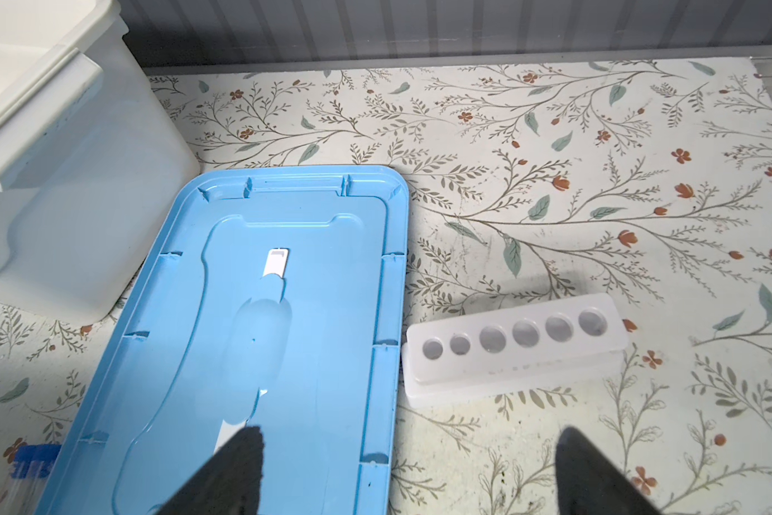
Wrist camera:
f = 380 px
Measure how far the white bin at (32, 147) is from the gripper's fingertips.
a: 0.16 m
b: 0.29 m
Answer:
b
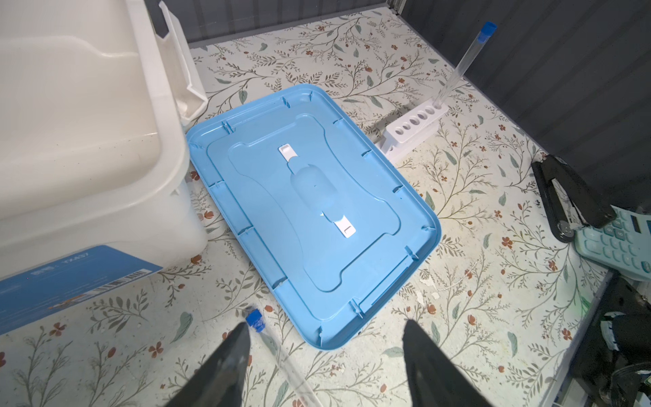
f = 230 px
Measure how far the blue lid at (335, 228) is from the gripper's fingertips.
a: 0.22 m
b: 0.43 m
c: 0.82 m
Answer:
a
